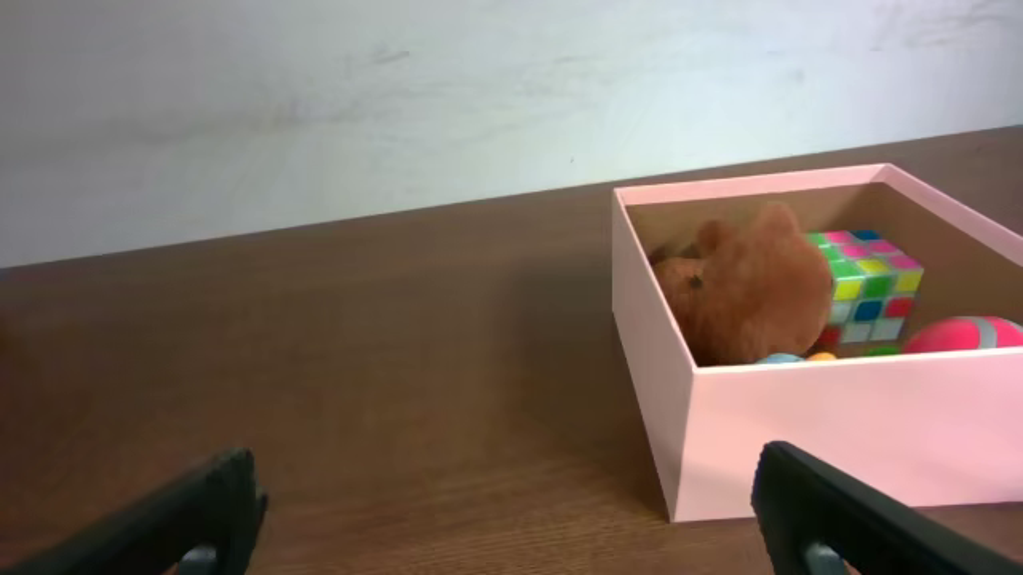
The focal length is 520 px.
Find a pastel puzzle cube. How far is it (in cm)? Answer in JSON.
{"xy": [875, 273], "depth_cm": 31.9}
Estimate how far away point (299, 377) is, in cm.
37.6
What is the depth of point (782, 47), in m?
0.57
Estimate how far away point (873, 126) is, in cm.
63.0
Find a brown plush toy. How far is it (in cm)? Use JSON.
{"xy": [747, 293], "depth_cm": 29.5}
